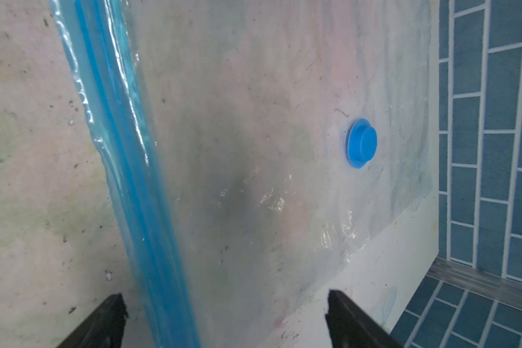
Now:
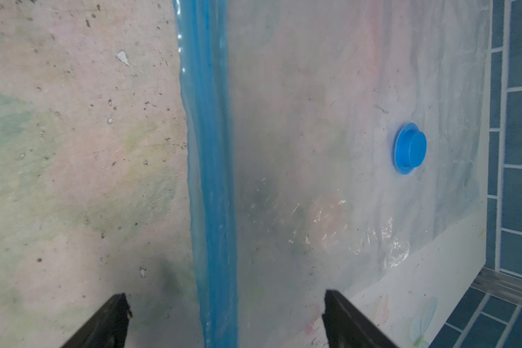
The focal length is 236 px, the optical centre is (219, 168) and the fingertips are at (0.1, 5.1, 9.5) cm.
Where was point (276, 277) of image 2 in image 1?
[246, 275]
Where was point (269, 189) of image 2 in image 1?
[239, 189]
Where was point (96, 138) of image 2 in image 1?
[56, 140]
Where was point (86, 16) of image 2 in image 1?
[43, 15]
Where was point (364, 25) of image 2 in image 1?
[325, 33]
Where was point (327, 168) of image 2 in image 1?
[292, 168]
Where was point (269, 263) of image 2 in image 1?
[238, 262]
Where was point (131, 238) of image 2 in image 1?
[95, 242]
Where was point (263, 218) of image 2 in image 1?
[233, 217]
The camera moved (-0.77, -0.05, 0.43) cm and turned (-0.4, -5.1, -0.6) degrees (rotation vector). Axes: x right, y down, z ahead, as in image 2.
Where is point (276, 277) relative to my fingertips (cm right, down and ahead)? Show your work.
Match in image 1: (246, 275)
Lens distortion: small
Without the rotation = (246, 275) rotated by (0.4, 5.1, 0.6) degrees = (266, 275)
Shift in x = 266 - 276 = -10 px
Pixels from centre = 266 - 219 = 47 px
Depth = (focal length * move right - pixels from centre * move ahead) / shift = (236 * (-0.77) - 47 * 0.43) / (-10) = (-181.72 - 20.21) / (-10) = -201.93 / (-10) = 20.2 cm
Right of the camera: about 4.9 cm
Down from the camera: about 8.7 cm
From the fingertips = (right, down, depth) - fingertips = (4.9, 8.7, 20.2) - (0.1, 5.1, 9.5) = (4.8, 3.6, 10.7) cm
Would the fingertips close on that exact spot? no
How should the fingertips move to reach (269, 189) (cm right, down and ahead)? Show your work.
Match in image 1: (239, 189)
Lens distortion: small
Without the rotation = (239, 189) rotated by (0.4, 5.1, 0.6) degrees = (260, 188)
Shift in x = 260 - 269 = -9 px, too small to triangulate
Depth: about 18.0 cm
Right of the camera = (x - centre x) * depth / focal length = (269 - 219) * 18.0 / 236 = 3.8 cm
Down from the camera = (y - centre y) * depth / focal length = (189 - 168) * 18.0 / 236 = 1.6 cm
From the fingertips = (right, down, depth) - fingertips = (3.8, 1.6, 18.0) - (0.1, 5.1, 9.5) = (3.7, -3.5, 8.5) cm
Would the fingertips close on that exact spot? no
